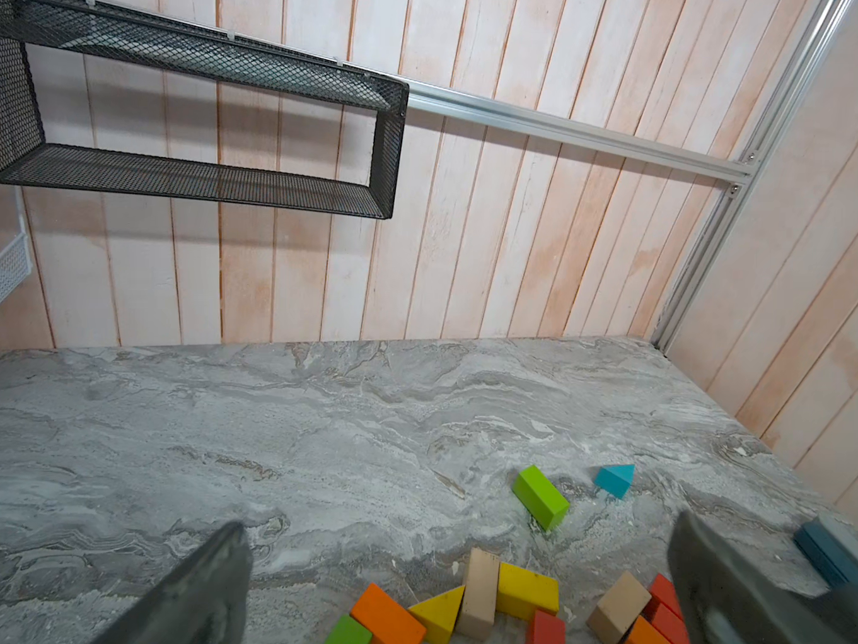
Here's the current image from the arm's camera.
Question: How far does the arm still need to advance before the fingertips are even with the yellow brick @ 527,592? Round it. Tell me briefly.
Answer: Still 0.17 metres.

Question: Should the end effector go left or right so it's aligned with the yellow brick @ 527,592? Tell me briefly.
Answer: My answer: right.

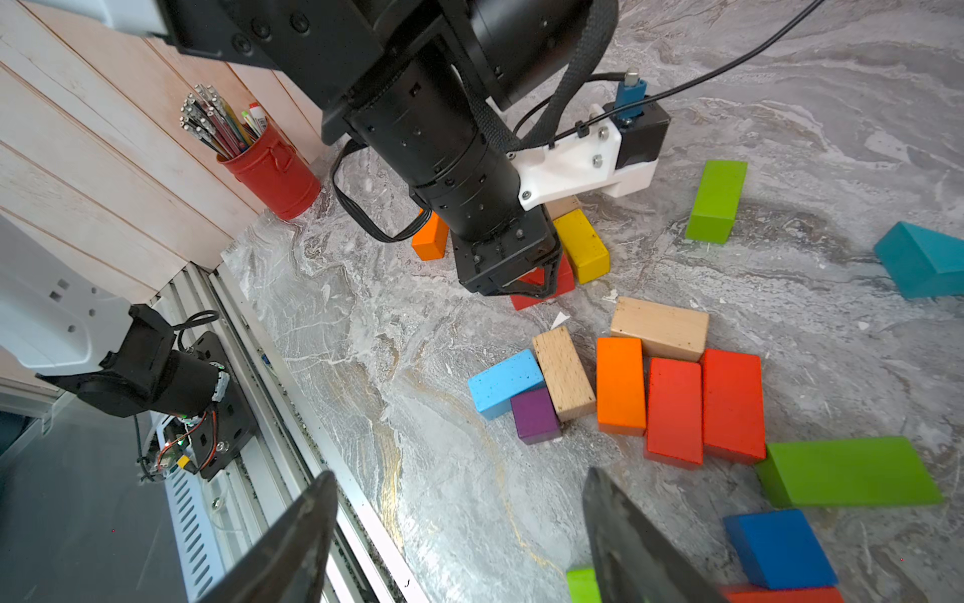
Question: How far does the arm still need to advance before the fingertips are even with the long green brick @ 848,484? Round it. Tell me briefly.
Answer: Still 0.06 metres.

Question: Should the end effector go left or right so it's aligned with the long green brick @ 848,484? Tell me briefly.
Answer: My answer: right.

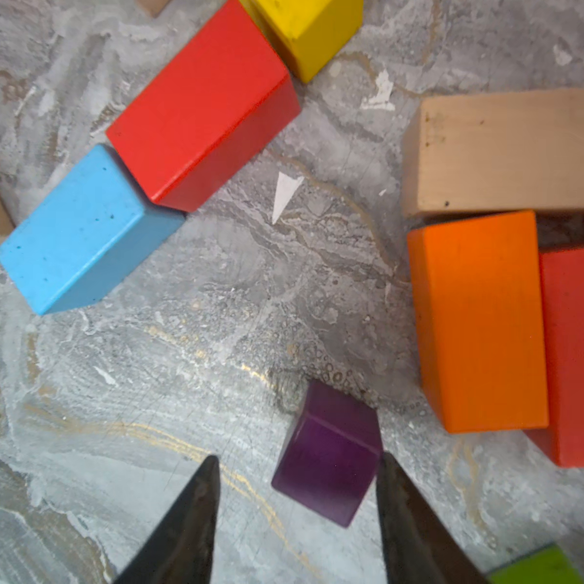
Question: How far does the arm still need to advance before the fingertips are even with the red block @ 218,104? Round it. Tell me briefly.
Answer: Still 0.05 metres.

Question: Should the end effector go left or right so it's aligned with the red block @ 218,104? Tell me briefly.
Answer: My answer: left.

